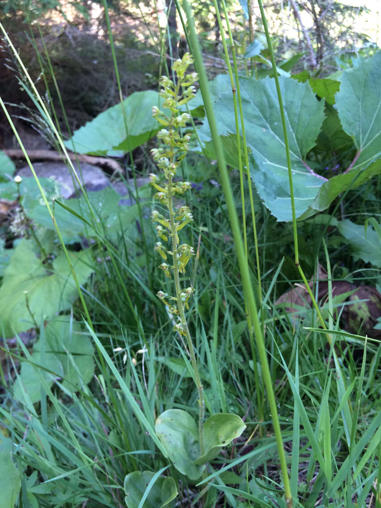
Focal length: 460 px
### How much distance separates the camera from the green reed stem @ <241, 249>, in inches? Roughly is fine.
12in.

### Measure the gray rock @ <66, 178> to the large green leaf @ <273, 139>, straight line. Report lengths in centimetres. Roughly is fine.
87cm.

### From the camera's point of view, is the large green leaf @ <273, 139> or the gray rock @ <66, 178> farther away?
The gray rock.

